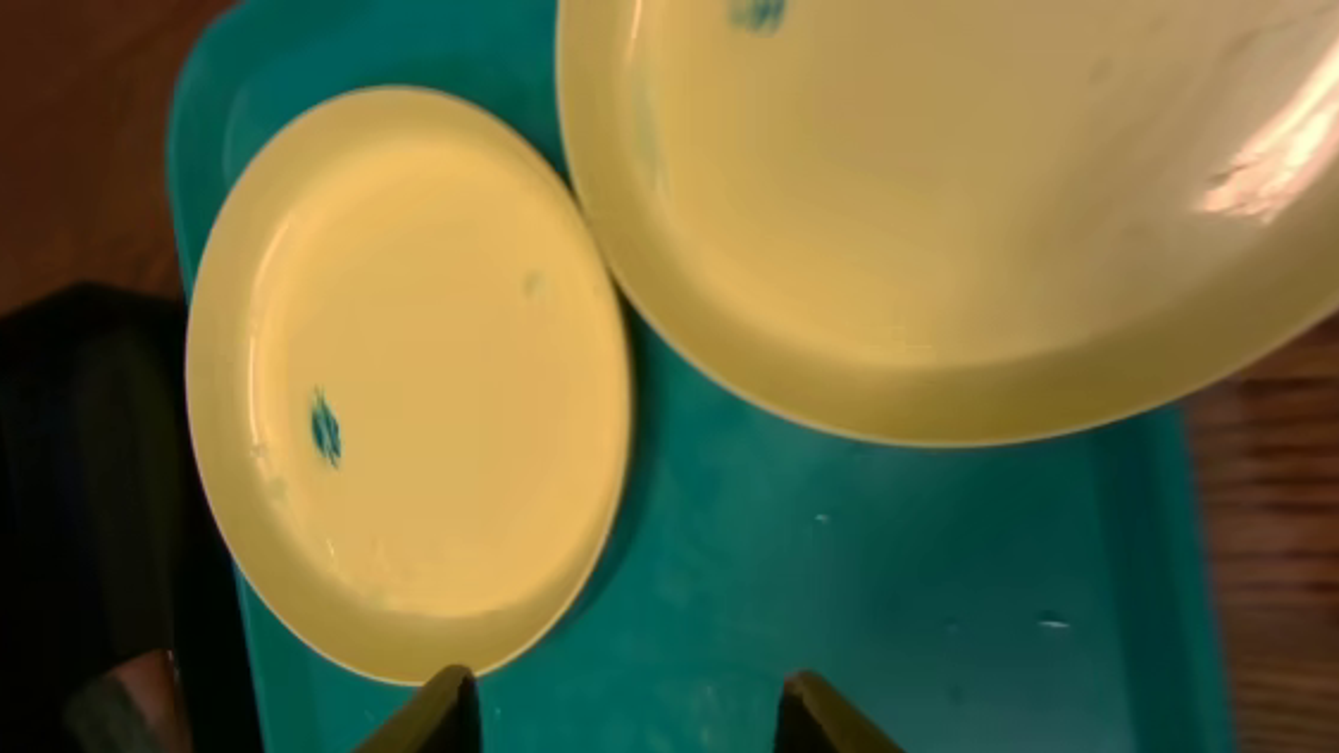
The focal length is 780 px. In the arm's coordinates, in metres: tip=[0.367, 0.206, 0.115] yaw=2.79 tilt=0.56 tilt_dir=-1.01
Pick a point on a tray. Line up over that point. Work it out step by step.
Tray: pixel (894, 623)
Spot straight below the gripper: (830, 520)
Error right in the image ≈ 0.017 m
Error up in the image ≈ -0.025 m
Image right, in the arm's axes = (cos(yaw), sin(yaw)) = (cos(2.79), sin(2.79)) = (-0.939, 0.344)
Image up, in the arm's axes = (-sin(yaw), cos(yaw)) = (-0.344, -0.939)
Move = error right × image right + error up × image up = 0.017 × (-0.939, 0.344) + (-0.025) × (-0.344, -0.939) = (-0.007, 0.029) m
New position = tip + move = (0.367, 0.206) + (-0.007, 0.029) = (0.360, 0.235) m
Length of the move = √((-0.007)² + 0.029²) = 0.030 m
Lined up before the move (within 0.02 m)? 0.030 ≥ 0.02, so no
